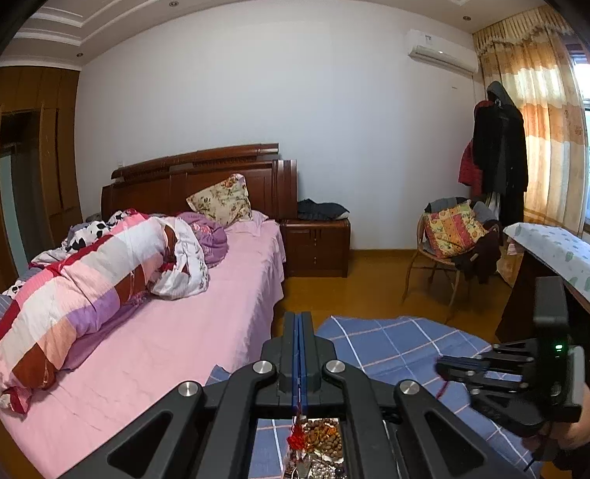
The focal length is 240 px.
The depth gap between pixel (206, 404) and the farther pixel (394, 308) is 4.8ft.
Pixel (347, 282) is more remote from the camera than pixel (246, 271) by 2.4ft.
In this image, the depth of pixel (324, 208) is roughly 6.5ft.
A string stretched from pixel (335, 296) to pixel (324, 208) would measure 2.4ft.
Going straight from pixel (394, 308) to pixel (246, 271) covers 3.4ft.
The actual distance between pixel (347, 282) and pixel (206, 404) is close to 6.2ft.
The estimated depth of pixel (425, 72) from the camera is 5.5ft.
